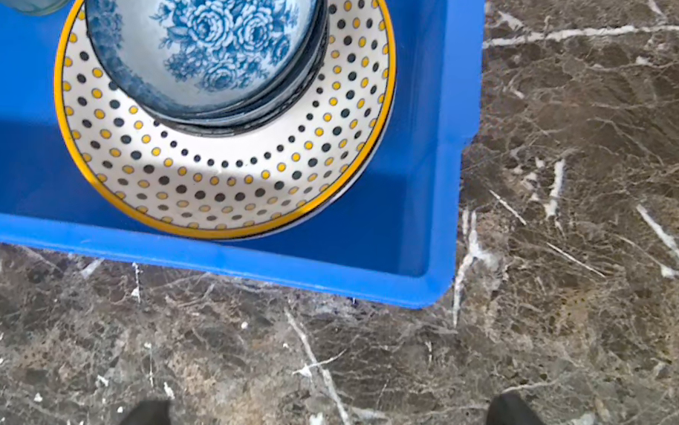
In this photo, of the spot at (434, 252) and the spot at (486, 240), the one closer to the camera is the spot at (434, 252).
Looking through the camera, the spot at (579, 226) is about 33.6 cm away.
The spot at (356, 193) has a depth from the camera of 33.5 cm.
The distance from the camera to the spot at (161, 144) is 30.8 cm.
The camera is separated from the spot at (359, 376) by 32.1 cm.
